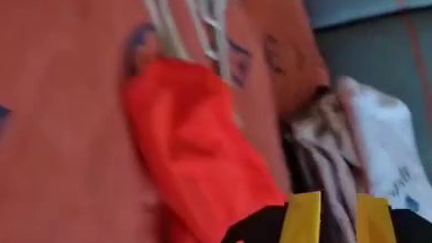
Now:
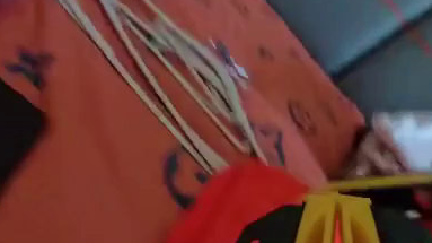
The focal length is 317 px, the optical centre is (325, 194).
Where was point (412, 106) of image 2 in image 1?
[378, 86]
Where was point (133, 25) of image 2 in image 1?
out of view
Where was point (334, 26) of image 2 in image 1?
out of view
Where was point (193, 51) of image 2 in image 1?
out of view
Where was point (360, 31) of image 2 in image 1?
out of view
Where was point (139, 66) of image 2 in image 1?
out of view
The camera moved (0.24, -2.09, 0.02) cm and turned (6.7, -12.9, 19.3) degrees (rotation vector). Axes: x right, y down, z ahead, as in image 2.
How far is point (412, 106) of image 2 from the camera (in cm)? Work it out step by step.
In image 1: (378, 86)
Lens distortion: too large to triangulate
Depth by eye ~ 75.6 cm
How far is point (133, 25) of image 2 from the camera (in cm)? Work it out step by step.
In image 1: out of view, so can't triangulate
Depth by eye ~ 24.4 cm
